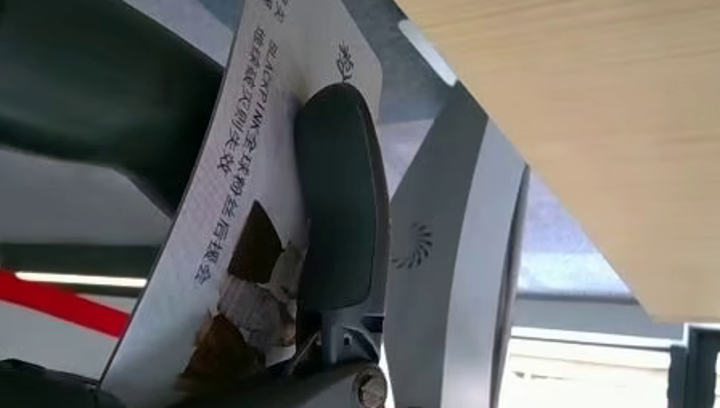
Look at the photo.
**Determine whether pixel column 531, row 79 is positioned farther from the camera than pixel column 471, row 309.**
no

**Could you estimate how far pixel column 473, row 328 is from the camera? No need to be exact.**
about 1.3 meters

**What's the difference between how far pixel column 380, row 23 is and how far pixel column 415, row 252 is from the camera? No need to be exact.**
about 0.2 meters

